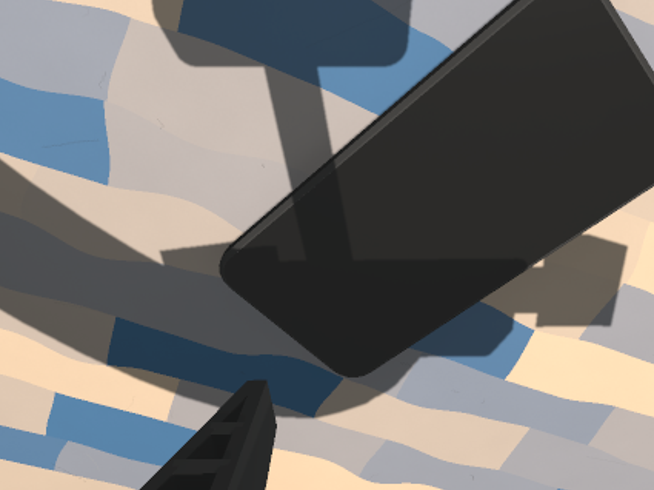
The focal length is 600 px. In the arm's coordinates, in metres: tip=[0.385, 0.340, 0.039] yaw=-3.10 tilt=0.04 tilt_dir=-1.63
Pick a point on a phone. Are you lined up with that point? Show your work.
Phone: pixel (465, 179)
Spot straight below the gripper: (471, 222)
Offset right in the picture ≈ -0.003 m
Offset up in the picture ≈ 0.015 m
Picture right, in the arm's axes = (cos(yaw), sin(yaw)) = (cos(-3.10), sin(-3.10)) = (-0.999, -0.042)
Picture up, in the arm's axes = (-sin(yaw), cos(yaw)) = (0.042, -0.999)
Move = offset right × picture right + offset up × picture up = -0.003 × (-0.999, -0.042) + 0.015 × (0.042, -0.999) = (0.004, -0.015) m
New position = tip + move = (0.385, 0.340) + (0.004, -0.015) = (0.389, 0.325) m
Length of the move = √(0.004² + (-0.015)²) = 0.016 m
Lined up (within 0.02 m)? 0.016 < 0.02, so yes
